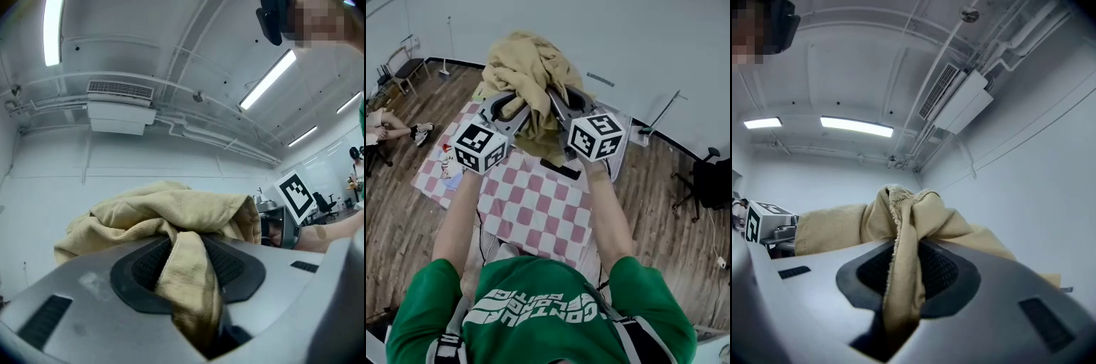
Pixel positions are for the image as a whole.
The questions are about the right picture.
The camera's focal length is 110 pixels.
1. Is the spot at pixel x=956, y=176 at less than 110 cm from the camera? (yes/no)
no
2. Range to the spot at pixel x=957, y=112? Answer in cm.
about 136.5 cm
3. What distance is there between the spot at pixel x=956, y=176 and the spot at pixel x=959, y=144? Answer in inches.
about 24.1 in
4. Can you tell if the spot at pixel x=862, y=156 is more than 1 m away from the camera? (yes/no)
yes
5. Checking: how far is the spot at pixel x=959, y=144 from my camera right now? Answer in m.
about 1.850 m
